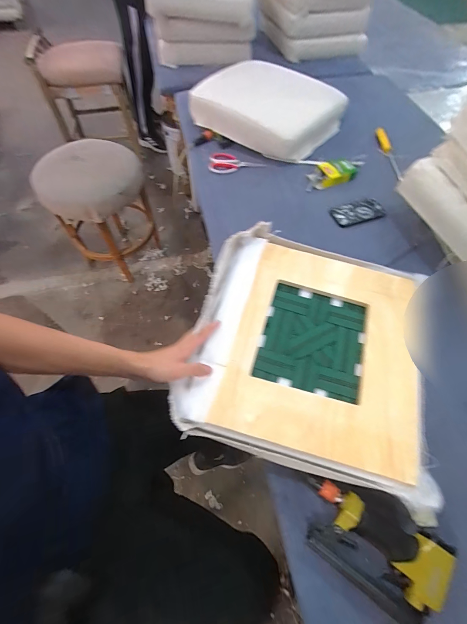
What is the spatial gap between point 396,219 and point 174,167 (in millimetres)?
1810

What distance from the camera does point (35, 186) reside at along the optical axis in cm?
123.2

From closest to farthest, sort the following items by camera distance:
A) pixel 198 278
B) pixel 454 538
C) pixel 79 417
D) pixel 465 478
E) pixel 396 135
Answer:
pixel 79 417 < pixel 454 538 < pixel 465 478 < pixel 396 135 < pixel 198 278

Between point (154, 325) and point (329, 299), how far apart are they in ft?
3.592

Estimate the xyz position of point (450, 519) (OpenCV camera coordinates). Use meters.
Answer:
(0.395, 0.376, 0.515)

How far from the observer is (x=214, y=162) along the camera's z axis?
1.001 m

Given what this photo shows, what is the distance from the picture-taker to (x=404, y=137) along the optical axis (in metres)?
1.239

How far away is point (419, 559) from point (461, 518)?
5.52 inches

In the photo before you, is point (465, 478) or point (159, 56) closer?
point (465, 478)

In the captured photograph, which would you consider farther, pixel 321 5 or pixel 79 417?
pixel 321 5

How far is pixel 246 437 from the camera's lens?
0.484 metres

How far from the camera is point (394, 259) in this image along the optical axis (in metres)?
0.806

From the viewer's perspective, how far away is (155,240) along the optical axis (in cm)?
173.5

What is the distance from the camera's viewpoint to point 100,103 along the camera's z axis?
1.885 m

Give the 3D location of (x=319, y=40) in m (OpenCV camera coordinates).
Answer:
(0.412, -1.304, 1.363)

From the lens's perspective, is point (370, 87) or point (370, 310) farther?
point (370, 87)

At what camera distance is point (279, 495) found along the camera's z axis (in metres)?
0.510

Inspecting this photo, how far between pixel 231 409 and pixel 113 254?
129.0 cm

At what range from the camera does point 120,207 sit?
122.7cm

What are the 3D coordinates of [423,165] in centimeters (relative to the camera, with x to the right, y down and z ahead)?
(49.9, -38.6, 74.4)

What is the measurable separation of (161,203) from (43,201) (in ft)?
2.956

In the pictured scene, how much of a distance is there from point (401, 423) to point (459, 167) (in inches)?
25.34

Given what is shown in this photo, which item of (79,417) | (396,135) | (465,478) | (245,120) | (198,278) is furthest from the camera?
(198,278)
